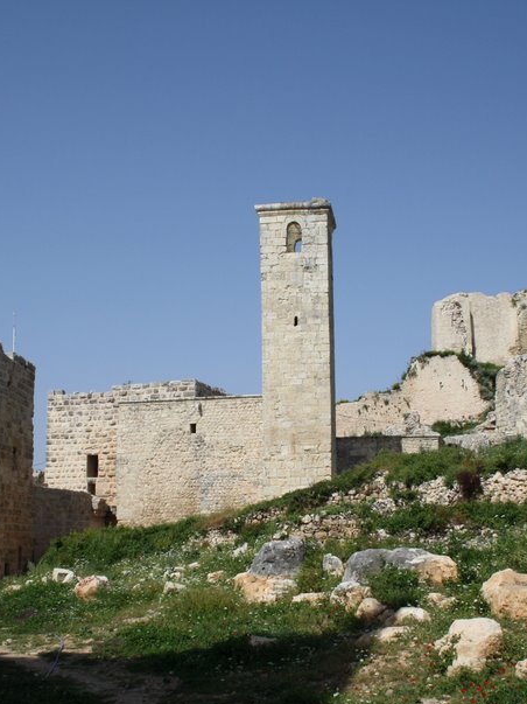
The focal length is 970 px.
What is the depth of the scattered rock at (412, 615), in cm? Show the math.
Opposite edges: (393, 618), (430, 615)
Actual size ≈ 38.7 cm
Size in the image = √((430 − 393)² + (618 − 615)²) = 37 px
Depth = focal length × actual size ÷ size in the image = 970 × 38.7 ÷ 37 = 1014.6 cm
